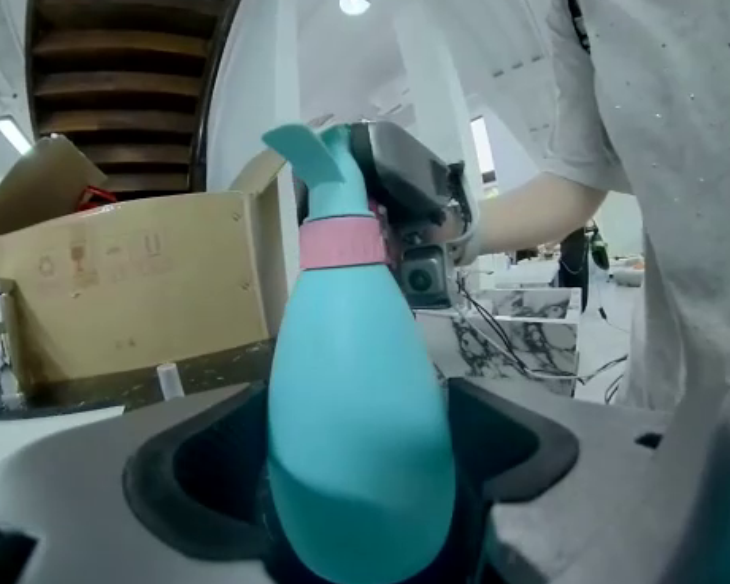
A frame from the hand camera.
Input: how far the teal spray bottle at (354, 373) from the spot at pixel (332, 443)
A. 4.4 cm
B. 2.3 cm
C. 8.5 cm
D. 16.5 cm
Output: B
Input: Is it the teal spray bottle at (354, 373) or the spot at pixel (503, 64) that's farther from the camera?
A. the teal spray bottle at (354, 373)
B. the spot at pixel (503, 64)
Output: B
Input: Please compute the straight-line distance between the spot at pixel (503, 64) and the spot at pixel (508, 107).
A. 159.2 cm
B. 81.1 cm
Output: B
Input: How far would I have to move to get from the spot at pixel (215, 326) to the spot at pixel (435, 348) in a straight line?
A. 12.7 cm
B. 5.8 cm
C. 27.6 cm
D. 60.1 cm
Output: D
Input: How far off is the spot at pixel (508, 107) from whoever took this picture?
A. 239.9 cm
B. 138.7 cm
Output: A
